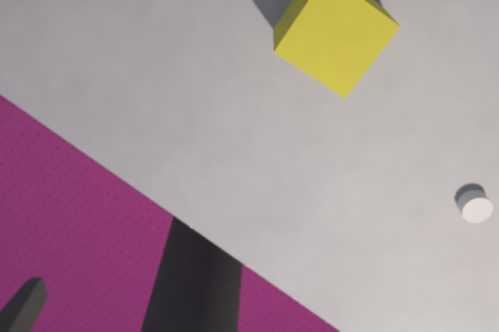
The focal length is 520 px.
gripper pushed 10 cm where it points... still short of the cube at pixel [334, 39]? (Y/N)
Y
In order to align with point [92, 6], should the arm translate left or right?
left
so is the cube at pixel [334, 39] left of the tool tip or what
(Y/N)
N
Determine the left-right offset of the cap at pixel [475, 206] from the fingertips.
right: 13.3 cm
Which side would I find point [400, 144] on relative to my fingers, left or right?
right
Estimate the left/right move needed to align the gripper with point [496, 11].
right: 12.5 cm
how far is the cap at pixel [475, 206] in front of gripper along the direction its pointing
22.3 cm
